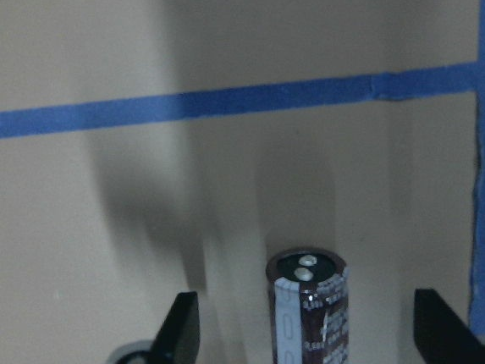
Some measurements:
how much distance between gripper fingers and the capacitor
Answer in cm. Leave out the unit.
2.7
